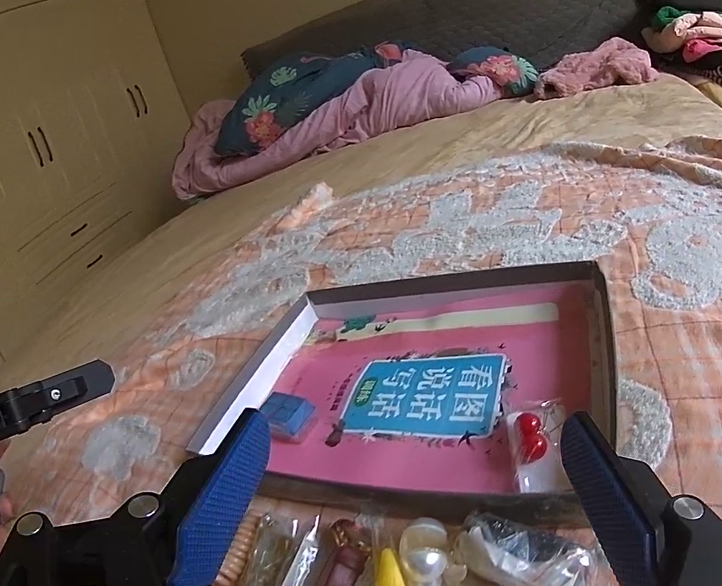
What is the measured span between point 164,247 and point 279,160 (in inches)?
23.15

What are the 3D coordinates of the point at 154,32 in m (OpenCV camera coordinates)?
(-1.511, -1.812, 2.460)

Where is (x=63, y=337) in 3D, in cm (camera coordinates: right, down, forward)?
(-75.2, 10.3, 91.8)

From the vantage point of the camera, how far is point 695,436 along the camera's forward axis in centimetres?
19.6

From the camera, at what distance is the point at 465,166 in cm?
79.5

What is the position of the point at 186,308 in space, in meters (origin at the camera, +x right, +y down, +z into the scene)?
(-0.294, 0.024, 0.699)

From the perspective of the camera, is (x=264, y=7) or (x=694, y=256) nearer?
(x=694, y=256)

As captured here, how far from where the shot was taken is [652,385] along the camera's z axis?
244 millimetres

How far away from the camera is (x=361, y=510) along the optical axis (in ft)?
0.847

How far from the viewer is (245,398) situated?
382mm

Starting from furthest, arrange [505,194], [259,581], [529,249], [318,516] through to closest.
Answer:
[505,194] → [529,249] → [318,516] → [259,581]

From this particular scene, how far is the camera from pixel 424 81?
1.415m

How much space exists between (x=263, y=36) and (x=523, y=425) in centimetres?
269.1

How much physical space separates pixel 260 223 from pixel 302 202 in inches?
7.38

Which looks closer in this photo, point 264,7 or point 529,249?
point 529,249

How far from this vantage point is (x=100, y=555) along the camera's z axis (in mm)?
65

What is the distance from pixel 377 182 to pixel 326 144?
2.346ft

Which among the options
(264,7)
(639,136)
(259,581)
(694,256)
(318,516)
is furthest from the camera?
(264,7)

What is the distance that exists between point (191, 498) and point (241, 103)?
1.688 m

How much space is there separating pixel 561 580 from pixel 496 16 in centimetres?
209.5

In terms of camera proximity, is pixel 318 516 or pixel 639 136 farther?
pixel 639 136

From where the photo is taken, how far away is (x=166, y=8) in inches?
92.86

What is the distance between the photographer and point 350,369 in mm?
391
